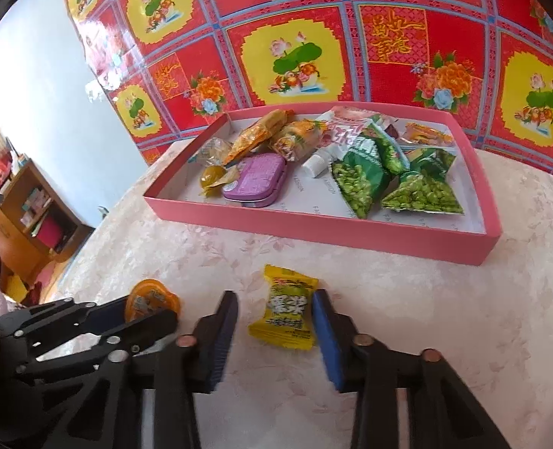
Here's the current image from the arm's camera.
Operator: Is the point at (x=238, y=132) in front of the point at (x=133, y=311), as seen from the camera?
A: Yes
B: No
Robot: B
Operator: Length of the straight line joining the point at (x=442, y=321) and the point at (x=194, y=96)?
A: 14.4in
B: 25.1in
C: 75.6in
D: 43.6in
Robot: A
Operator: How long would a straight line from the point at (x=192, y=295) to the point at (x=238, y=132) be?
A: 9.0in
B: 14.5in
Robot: A
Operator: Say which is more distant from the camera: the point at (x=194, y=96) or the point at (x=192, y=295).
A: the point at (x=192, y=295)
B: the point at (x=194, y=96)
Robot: B
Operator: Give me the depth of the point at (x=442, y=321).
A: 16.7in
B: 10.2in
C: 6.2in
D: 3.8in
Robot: D
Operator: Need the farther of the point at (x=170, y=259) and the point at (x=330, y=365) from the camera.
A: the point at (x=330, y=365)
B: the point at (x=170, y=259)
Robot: B
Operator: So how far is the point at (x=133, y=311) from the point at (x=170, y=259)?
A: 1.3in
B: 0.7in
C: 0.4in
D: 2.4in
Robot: D
